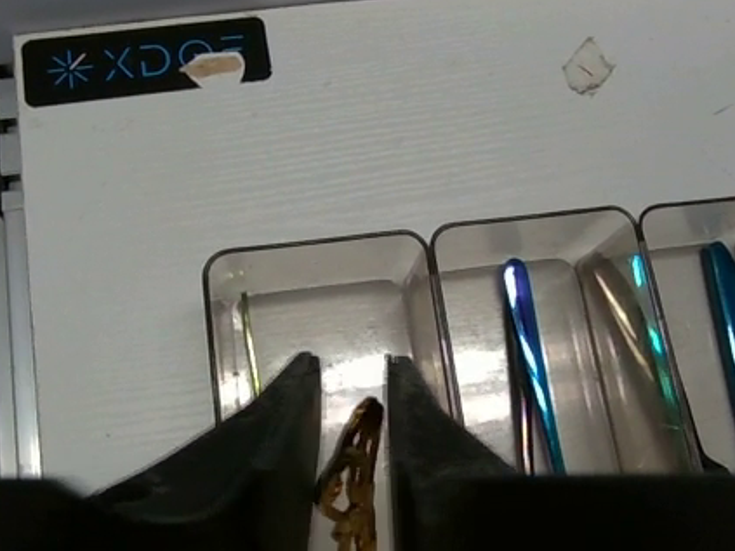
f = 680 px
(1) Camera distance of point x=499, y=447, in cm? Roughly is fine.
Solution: Somewhere near 28 cm.
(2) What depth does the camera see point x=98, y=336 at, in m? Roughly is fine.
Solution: Roughly 0.28 m from the viewpoint.
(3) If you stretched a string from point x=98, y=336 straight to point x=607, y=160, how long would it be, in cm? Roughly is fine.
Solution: Roughly 24 cm in a straight line.
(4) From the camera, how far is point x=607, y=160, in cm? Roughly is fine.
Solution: I'd say 32 cm.
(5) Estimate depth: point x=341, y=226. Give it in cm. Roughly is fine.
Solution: The depth is 30 cm.
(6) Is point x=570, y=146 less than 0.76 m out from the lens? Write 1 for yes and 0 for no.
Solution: 1
